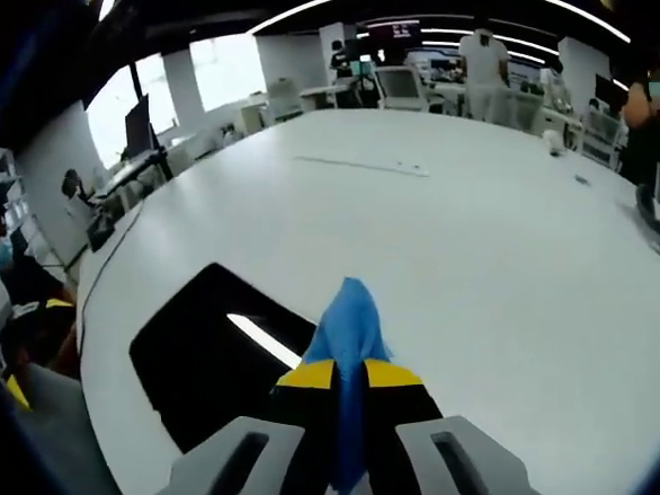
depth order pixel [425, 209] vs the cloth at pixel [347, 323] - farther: Pixel [425, 209]
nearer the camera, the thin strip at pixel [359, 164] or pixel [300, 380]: Pixel [300, 380]
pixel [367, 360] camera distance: 103 millimeters
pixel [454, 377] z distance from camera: 131 millimeters
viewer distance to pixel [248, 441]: 47 millimeters
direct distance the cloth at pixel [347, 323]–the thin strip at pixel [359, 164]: 362 millimeters
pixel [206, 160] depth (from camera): 721 millimeters
